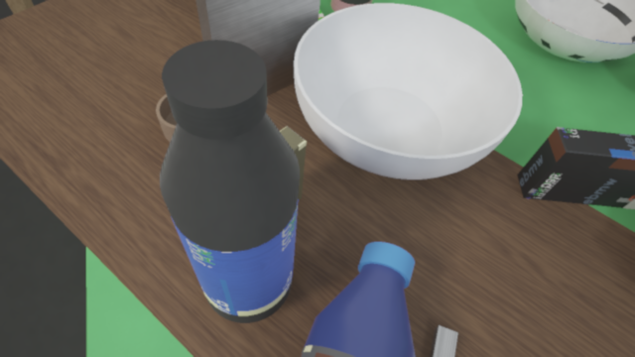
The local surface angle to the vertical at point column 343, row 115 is 89°.
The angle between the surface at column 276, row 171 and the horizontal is 67°.
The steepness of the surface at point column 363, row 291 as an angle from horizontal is 35°.
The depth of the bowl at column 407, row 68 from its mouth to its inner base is 57 mm.
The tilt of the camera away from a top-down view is 35°.
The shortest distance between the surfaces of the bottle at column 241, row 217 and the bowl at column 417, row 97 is 62 mm.
